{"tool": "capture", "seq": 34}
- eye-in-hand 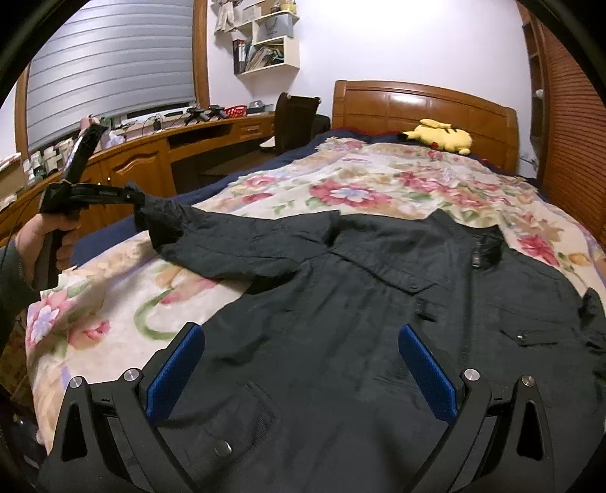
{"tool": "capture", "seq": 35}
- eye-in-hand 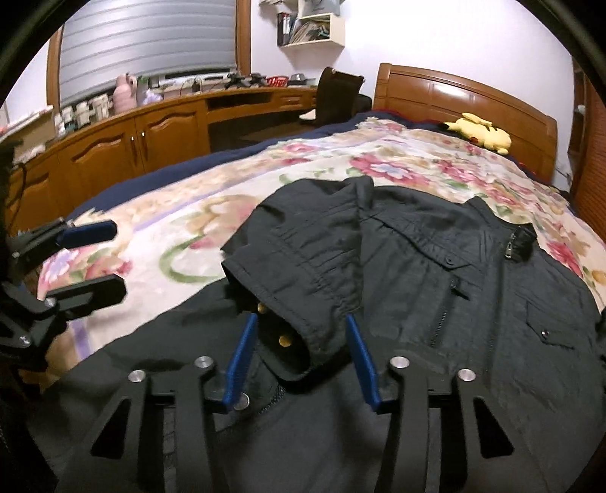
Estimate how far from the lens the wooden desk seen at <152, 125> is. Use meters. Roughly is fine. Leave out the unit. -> 0.76
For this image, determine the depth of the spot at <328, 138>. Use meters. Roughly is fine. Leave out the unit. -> 0.83
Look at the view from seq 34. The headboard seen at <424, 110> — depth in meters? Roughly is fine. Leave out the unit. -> 1.18
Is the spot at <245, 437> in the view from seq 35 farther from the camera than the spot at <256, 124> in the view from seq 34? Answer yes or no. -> no
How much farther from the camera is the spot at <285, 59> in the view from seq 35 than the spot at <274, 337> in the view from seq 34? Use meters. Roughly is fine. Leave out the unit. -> 1.31
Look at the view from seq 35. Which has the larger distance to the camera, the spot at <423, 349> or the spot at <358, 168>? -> spot at <358, 168>
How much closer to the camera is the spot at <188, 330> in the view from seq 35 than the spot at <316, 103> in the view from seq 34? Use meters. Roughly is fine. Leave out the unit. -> 1.07
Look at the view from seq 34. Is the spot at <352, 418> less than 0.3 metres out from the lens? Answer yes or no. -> yes
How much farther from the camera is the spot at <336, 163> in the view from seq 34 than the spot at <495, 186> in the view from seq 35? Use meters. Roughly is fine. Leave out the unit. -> 0.35
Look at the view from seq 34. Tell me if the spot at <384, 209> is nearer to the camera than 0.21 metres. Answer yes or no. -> no
